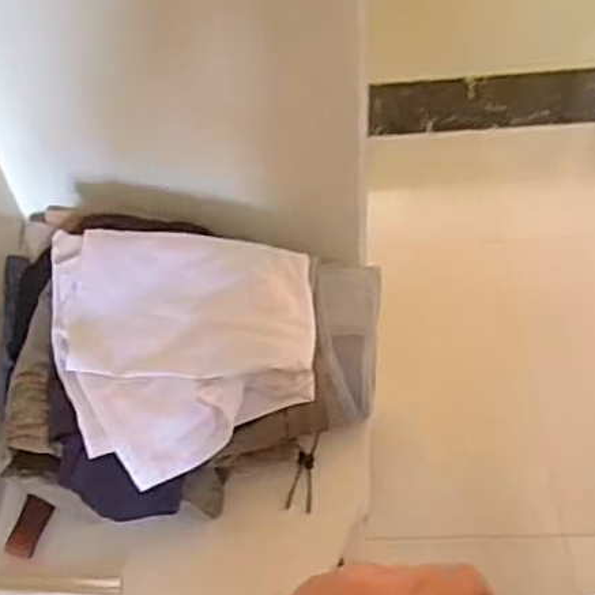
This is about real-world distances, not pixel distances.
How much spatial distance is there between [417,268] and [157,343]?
1684mm

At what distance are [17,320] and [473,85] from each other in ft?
7.03

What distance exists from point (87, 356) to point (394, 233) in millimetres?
1753

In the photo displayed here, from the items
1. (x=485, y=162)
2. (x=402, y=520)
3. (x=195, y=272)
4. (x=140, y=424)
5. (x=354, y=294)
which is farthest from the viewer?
(x=485, y=162)

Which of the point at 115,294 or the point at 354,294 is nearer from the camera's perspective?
the point at 115,294

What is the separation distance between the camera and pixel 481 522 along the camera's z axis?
1.58 meters

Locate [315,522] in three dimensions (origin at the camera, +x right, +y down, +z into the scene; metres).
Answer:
(0.018, 0.229, 0.791)

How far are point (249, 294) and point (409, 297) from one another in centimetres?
135.9

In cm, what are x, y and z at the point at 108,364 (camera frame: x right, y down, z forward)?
(-18.7, 6.6, 76.2)

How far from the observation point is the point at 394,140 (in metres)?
2.38

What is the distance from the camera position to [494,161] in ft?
7.51

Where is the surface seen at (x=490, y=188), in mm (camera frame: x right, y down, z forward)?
(552, -309, 2301)

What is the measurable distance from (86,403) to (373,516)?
97.7 centimetres

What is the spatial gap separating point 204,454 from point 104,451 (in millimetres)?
94

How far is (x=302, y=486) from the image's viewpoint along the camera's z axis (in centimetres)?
80.4

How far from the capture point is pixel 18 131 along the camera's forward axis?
85.5 cm

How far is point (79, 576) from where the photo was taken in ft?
2.46

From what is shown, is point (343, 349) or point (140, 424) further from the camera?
point (343, 349)

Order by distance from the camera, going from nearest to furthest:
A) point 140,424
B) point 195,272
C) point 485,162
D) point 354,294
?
point 140,424 < point 195,272 < point 354,294 < point 485,162

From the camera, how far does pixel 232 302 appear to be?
2.595ft

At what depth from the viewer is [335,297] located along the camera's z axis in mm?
903

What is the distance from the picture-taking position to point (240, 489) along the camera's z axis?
79.8 cm

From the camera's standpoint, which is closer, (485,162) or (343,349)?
(343,349)
